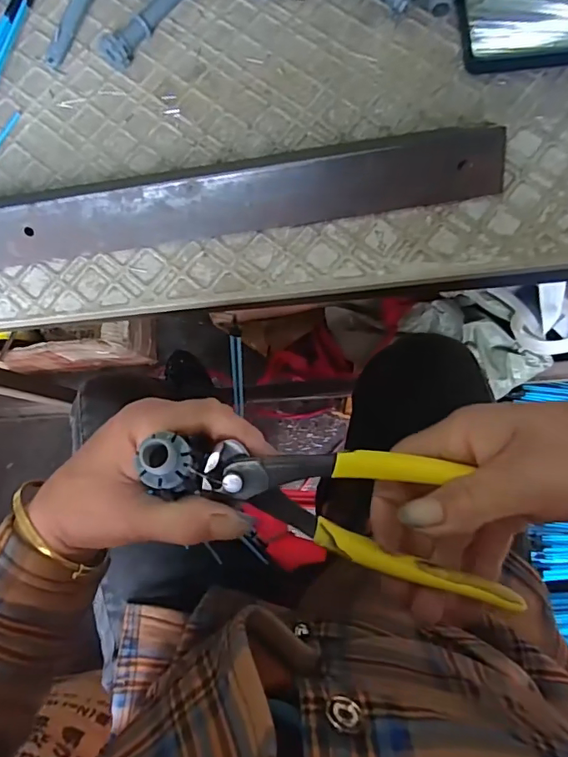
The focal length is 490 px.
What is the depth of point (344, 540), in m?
0.219
